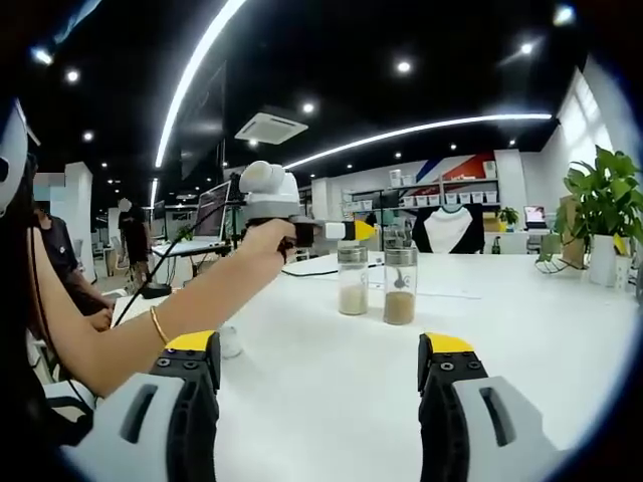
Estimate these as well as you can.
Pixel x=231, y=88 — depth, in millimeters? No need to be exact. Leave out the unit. 2102
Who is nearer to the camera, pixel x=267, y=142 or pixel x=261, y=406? pixel x=261, y=406
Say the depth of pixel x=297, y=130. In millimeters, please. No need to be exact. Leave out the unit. 3149
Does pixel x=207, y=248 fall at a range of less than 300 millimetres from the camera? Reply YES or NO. NO
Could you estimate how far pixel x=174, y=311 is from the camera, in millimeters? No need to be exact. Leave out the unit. 159
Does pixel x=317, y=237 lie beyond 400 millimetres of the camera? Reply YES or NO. NO
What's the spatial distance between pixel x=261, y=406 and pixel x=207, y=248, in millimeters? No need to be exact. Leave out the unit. 652
